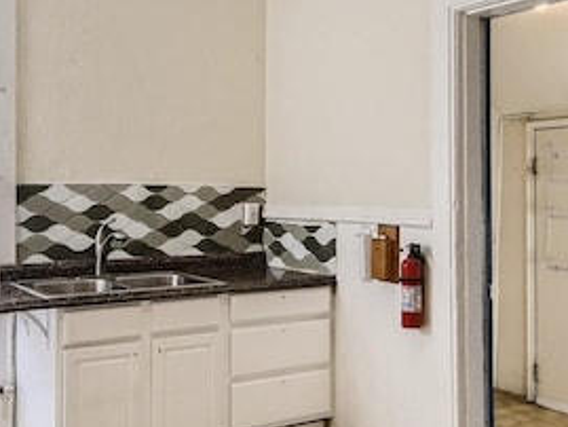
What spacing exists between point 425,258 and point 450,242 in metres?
0.16

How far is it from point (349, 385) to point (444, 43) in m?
1.60

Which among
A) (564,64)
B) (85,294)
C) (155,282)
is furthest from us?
(564,64)

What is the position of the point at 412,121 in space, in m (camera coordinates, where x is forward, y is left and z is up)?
(3.10, -0.53, 0.38)

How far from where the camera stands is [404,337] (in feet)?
10.4

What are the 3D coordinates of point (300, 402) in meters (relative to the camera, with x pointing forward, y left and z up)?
(3.47, -0.07, -0.87)

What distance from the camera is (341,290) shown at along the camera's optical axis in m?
3.53

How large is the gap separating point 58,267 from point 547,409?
2.96 m

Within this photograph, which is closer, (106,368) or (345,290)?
(106,368)

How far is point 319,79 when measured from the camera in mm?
3618

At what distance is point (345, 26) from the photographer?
3.46m

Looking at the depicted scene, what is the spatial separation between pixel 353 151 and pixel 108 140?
1161 mm

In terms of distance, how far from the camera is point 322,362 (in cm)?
355

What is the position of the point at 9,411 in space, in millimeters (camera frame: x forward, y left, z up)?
(3228, 1211, -867)

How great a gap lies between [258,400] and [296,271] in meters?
0.69

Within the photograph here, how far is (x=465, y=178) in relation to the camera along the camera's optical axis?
2926 millimetres

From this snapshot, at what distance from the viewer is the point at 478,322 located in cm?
299

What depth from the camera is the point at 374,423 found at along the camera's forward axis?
11.0 ft

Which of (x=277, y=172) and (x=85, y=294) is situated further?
(x=277, y=172)

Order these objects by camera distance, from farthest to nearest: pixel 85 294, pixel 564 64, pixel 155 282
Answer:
pixel 564 64 > pixel 155 282 > pixel 85 294

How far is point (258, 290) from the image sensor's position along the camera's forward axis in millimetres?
3284

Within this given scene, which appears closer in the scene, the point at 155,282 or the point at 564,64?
the point at 155,282

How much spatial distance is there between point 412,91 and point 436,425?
53.1 inches
